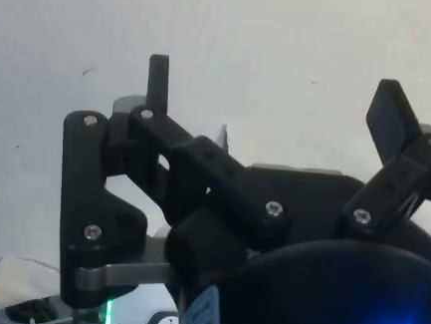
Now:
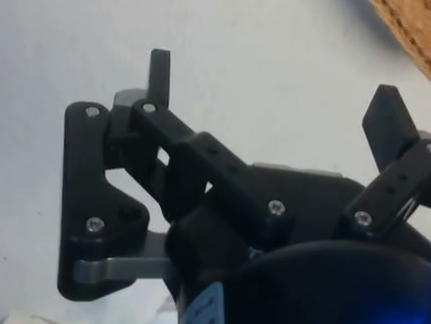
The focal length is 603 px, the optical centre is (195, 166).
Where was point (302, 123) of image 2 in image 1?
[271, 33]
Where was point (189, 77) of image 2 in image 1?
out of view
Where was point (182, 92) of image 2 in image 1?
[141, 3]
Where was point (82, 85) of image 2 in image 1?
[38, 0]
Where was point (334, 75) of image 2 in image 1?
out of view
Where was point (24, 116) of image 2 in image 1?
out of view
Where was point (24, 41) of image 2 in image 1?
out of view
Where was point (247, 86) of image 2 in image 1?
out of view
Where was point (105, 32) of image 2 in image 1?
out of view
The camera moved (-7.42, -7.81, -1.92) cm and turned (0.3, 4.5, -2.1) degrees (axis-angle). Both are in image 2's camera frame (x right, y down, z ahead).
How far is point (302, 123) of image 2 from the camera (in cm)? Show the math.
Same point in image 1: (271, 33)
Lens distortion: small
With the camera's turn undone = (271, 33) rotated by (-0.3, -4.5, 2.1) degrees = (228, 39)
Disparity in y = 39 - 123 = -84 px
Pixels from centre = 39 - 166 = -127 px
Depth = (focal length * move down - pixels from centre * move ahead) / disparity = (603 * (-7.81) - (-127) * (-1.92)) / (-84) = (-4709.43 - 243.84) / (-84) = -4953.27 / (-84) = 59.0 cm
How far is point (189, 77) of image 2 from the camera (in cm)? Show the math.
Same point in image 1: out of view, so can't triangulate
Estimated depth ≈ 55.5 cm
